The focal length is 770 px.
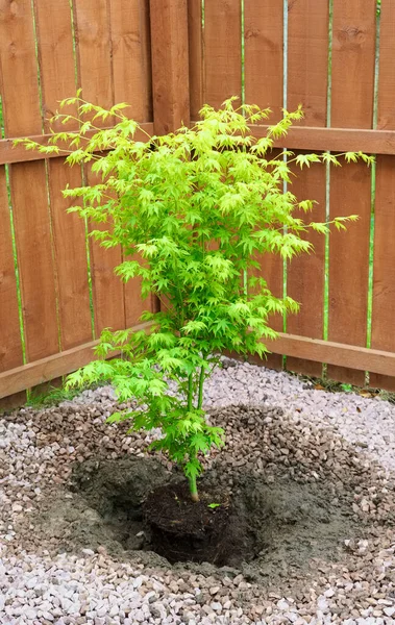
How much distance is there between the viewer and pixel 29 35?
3746 millimetres

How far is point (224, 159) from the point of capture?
296cm

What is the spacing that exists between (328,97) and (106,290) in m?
1.61

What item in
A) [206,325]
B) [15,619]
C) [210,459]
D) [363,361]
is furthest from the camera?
[363,361]

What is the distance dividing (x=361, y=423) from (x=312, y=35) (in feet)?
6.61

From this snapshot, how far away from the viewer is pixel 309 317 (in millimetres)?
4441

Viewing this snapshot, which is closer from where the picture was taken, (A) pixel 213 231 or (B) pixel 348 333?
(A) pixel 213 231

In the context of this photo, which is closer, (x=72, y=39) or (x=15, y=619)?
(x=15, y=619)

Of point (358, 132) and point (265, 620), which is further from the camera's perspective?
point (358, 132)

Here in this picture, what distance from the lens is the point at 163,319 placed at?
3137 millimetres

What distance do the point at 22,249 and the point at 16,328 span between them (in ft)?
1.36

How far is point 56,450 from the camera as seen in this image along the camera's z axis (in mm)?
3668

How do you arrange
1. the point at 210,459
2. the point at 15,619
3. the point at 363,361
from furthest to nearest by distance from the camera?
1. the point at 363,361
2. the point at 210,459
3. the point at 15,619

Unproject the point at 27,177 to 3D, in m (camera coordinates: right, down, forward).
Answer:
(-0.86, -0.68, 3.92)

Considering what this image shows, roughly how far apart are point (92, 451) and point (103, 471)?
190mm

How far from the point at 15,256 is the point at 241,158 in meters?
1.53

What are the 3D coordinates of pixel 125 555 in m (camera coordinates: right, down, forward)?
(-0.27, 0.92, 2.93)

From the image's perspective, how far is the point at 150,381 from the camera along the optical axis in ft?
9.23

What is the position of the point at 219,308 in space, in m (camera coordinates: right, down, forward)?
(0.08, -0.01, 2.95)

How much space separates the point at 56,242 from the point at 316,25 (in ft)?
5.76

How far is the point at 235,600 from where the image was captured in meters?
2.67

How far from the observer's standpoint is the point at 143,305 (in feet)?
15.5

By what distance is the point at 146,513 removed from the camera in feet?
10.8
